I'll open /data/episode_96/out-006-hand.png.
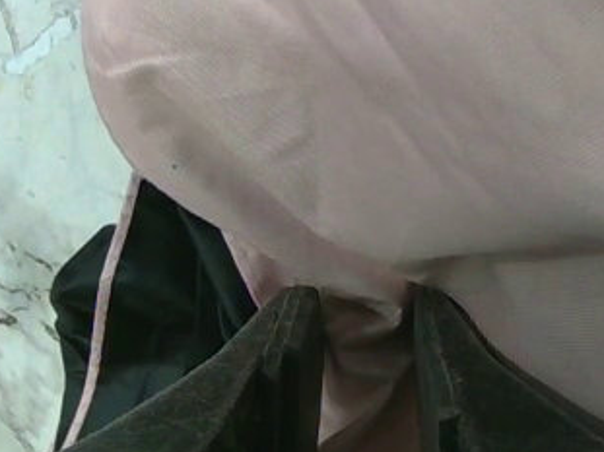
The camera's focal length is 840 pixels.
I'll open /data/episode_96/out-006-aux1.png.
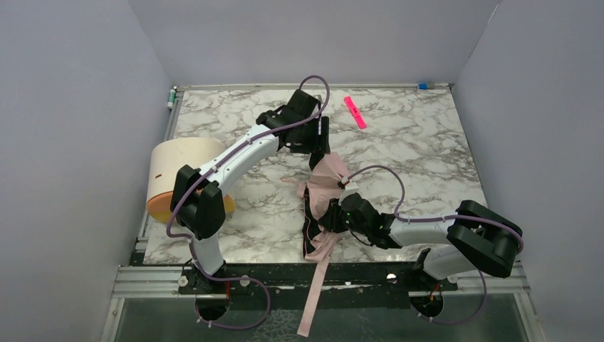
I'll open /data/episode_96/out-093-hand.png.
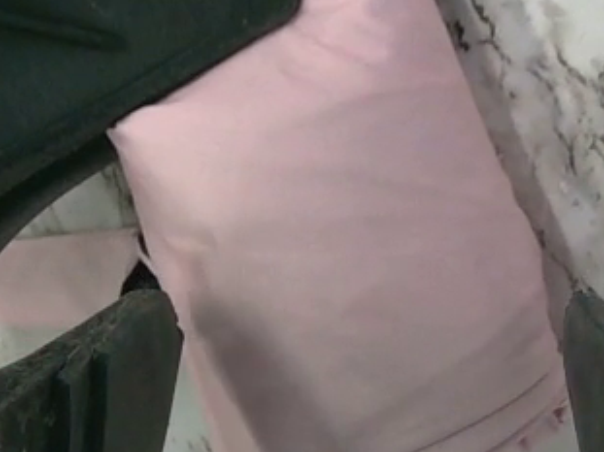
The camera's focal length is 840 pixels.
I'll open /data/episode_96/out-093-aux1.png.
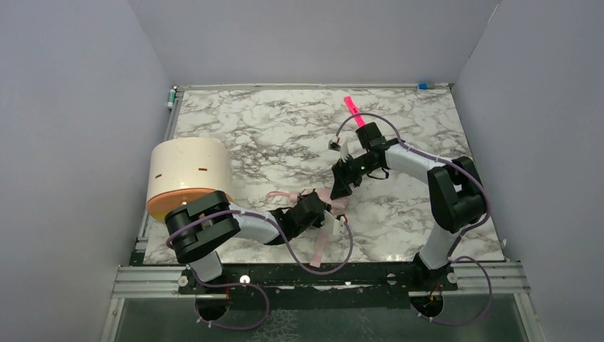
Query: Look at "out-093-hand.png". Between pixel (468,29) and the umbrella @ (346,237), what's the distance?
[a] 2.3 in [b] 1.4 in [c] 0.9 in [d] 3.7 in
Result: [a] 2.3 in
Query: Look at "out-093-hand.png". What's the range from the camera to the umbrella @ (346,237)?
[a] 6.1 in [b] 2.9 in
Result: [a] 6.1 in
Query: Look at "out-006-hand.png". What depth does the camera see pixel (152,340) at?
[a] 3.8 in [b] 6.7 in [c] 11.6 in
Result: [b] 6.7 in
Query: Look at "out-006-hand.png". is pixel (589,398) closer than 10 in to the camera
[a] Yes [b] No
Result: [a] Yes
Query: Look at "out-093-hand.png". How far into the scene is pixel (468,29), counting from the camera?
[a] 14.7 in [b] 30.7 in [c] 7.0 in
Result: [c] 7.0 in
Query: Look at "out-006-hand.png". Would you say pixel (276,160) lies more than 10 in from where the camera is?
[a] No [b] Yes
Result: [a] No
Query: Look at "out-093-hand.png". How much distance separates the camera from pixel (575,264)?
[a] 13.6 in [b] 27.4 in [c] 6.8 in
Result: [c] 6.8 in
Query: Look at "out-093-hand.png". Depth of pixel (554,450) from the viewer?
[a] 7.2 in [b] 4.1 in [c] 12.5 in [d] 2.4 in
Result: [a] 7.2 in
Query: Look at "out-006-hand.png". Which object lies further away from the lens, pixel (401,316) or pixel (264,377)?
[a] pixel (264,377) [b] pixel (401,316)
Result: [b] pixel (401,316)
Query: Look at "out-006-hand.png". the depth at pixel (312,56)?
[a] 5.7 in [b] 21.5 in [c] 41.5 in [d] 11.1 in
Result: [a] 5.7 in
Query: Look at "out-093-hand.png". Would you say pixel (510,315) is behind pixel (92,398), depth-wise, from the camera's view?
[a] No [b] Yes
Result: [b] Yes
